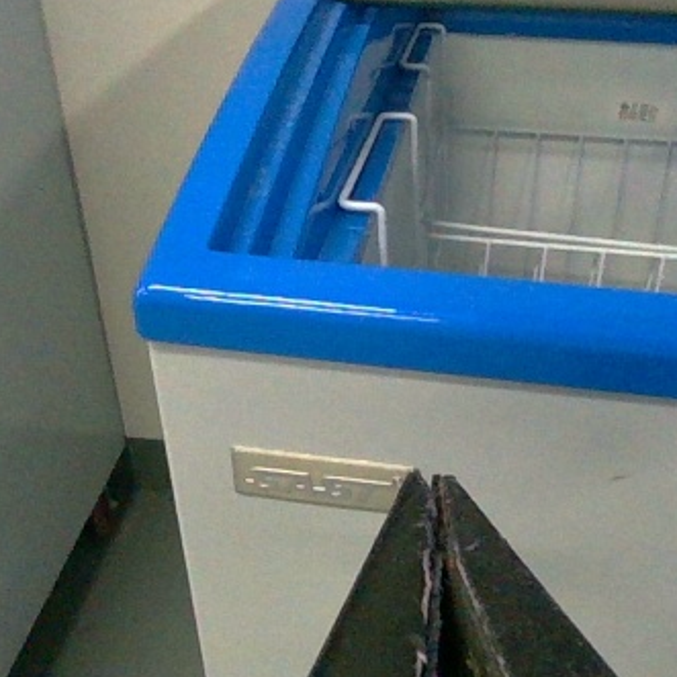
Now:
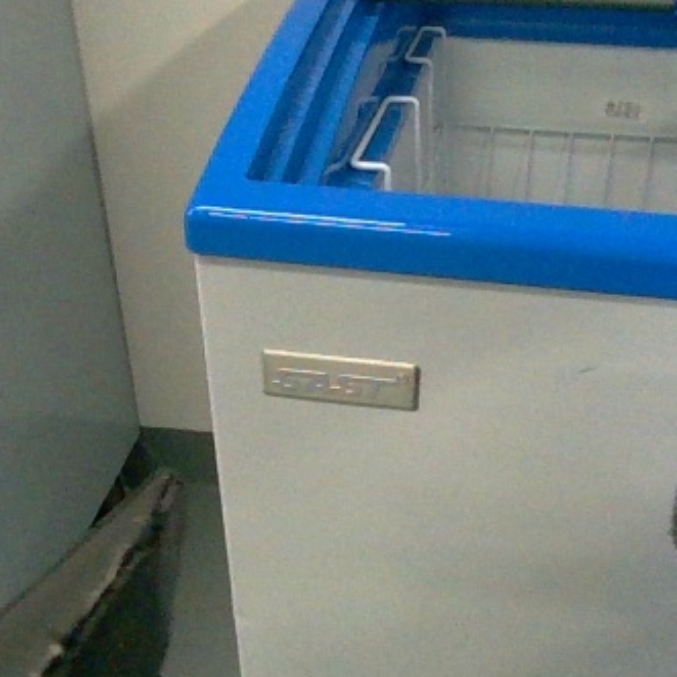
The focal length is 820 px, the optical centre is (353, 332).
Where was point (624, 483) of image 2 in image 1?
[658, 598]
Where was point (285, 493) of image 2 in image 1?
[262, 595]
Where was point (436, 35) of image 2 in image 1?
[435, 33]
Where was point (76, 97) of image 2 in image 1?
[47, 97]
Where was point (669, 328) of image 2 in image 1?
out of view
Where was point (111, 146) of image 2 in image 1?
[87, 148]
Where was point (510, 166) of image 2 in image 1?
[515, 172]
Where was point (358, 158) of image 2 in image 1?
[348, 196]
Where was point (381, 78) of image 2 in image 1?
[374, 90]
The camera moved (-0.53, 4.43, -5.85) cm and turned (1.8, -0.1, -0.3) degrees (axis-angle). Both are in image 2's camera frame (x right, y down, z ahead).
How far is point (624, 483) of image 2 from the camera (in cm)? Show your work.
In image 1: (658, 598)
Lens distortion: small
With the camera's turn undone = (658, 598) rotated by (-1.8, 0.1, 0.3) degrees = (661, 629)
Parallax in y = 629 - 483 = 146 px
Pixels from centre = 629 - 332 = 297 px
Depth = (focal length * move down - pixels from centre * move ahead) / parallax = (820 * 4.43 - 297 * (-5.85)) / 146 = (3632.6 - (-1737.45)) / 146 = 5370.05 / 146 = 36.8 cm
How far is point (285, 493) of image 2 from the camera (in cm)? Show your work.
In image 1: (262, 595)
Lens distortion: small
With the camera's turn undone = (262, 595) rotated by (-1.8, 0.1, 0.3) degrees = (261, 623)
Parallax in y = 623 - 493 = 130 px
Pixels from centre = 623 - 332 = 291 px
Depth = (focal length * move down - pixels from centre * move ahead) / parallax = (820 * 4.43 - 291 * (-5.85)) / 130 = (3632.6 - (-1702.35)) / 130 = 5334.95 / 130 = 41.0 cm
